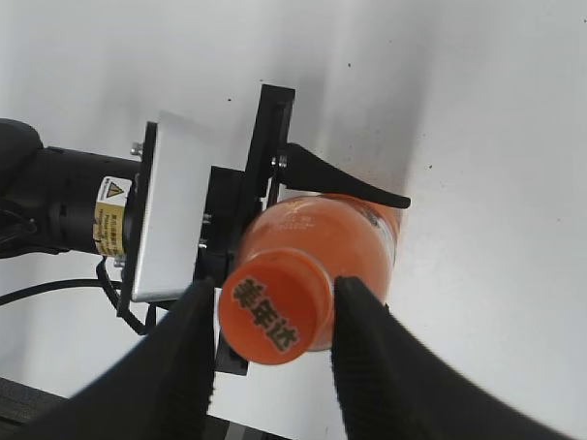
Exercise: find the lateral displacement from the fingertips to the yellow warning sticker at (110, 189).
left 8.1 centimetres

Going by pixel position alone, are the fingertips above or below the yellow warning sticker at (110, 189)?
below

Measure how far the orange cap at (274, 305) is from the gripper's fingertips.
0.5 centimetres

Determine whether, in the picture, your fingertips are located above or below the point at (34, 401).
above

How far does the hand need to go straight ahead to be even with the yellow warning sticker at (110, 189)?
13.0 centimetres

